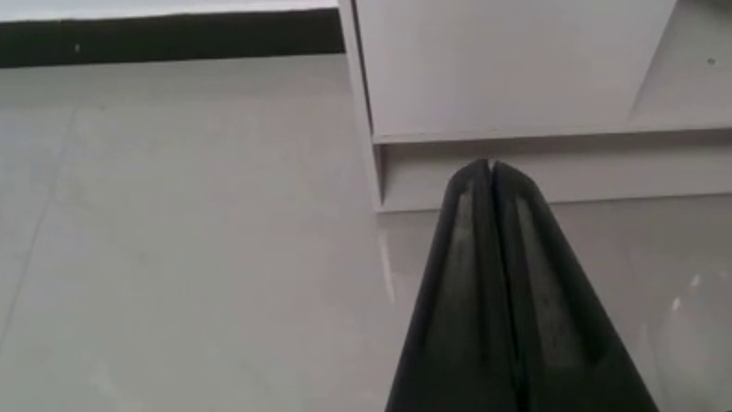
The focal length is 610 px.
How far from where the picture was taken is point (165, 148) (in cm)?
82.7

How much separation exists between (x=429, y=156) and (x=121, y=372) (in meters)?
0.42

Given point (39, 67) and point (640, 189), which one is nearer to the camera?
point (640, 189)

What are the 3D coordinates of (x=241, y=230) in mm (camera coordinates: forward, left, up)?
(756, 150, -30)

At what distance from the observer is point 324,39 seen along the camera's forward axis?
866 millimetres

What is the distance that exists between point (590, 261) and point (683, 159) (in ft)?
0.60

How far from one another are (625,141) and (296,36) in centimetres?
47.1

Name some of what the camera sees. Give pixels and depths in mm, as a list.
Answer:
- floor tiles [128,274]: 738 mm

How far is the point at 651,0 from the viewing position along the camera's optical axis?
0.47m

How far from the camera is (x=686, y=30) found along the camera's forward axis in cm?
66.1

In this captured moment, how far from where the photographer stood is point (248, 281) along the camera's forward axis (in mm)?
720

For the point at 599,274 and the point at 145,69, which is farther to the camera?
the point at 145,69

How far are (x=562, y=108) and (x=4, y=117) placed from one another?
740 millimetres

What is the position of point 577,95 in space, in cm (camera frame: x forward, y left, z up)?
(56.7, -20.5, 10.8)

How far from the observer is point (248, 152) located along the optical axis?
2.670ft

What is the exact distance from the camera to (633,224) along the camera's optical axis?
0.72 meters

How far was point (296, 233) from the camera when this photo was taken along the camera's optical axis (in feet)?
2.45
